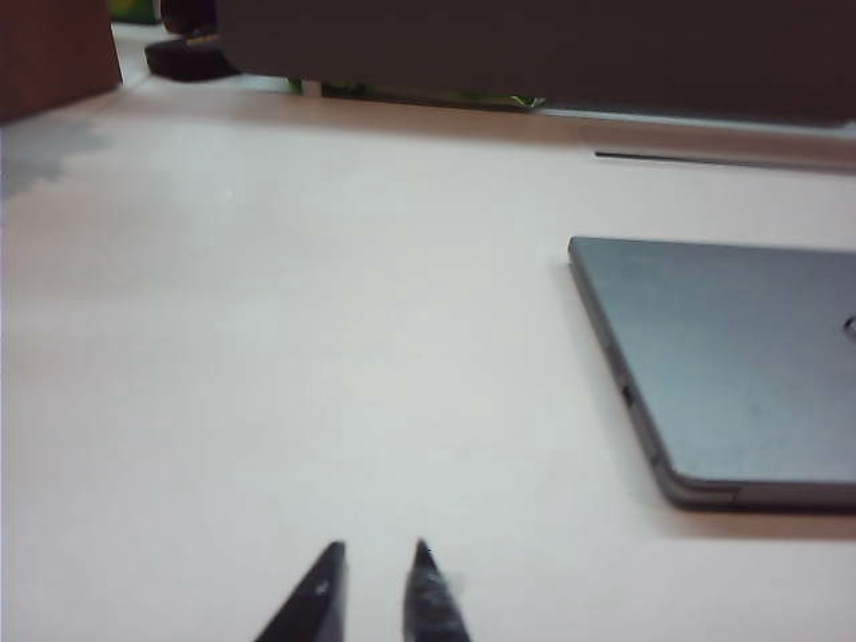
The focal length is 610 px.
Prompt: Tell me whether the laptop at (729, 341) is left or right of the end effector.
Response: Right.

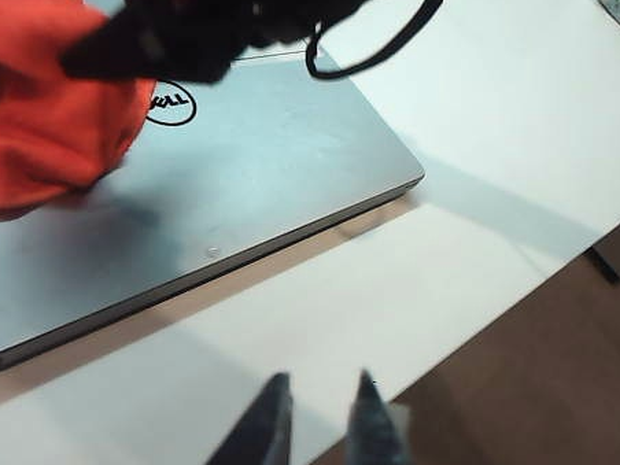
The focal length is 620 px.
Prompt: Tell me whether the dark oval Dell logo at (173, 104) is left or right of the end effector.
Response: Left.

